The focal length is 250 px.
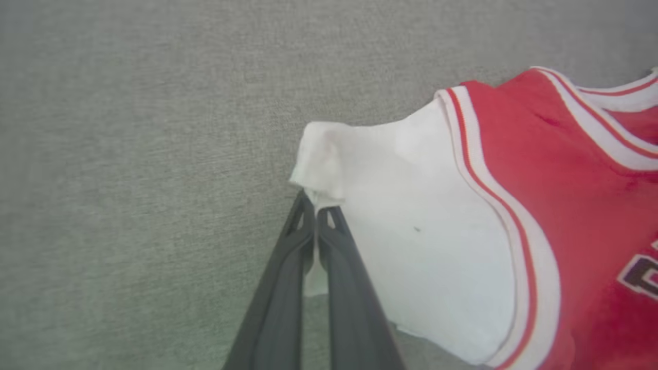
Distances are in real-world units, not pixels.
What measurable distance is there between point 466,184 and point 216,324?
5.64 inches

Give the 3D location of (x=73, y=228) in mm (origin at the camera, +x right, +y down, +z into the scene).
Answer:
(-124, 25, 117)

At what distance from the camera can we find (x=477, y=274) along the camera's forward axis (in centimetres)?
12.0

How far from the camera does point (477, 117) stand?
0.143m

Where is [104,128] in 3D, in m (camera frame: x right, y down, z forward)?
(-0.121, -0.027, 0.132)

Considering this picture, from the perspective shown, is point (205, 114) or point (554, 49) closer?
point (205, 114)

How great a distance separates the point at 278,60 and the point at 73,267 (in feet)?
0.496

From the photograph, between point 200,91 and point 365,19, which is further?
point 365,19

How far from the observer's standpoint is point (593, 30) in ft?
0.643

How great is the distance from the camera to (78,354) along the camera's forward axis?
0.342 ft

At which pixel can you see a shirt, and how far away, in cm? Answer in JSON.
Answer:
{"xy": [554, 170], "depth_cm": 13.7}

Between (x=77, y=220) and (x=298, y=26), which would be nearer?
(x=77, y=220)

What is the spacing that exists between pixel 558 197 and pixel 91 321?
24.1cm

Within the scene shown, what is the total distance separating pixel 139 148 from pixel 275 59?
9.1 centimetres

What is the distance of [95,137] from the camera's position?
0.130 metres

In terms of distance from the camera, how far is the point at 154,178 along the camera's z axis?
0.416 ft

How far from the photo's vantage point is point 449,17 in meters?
0.178

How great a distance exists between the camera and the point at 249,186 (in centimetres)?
13.0
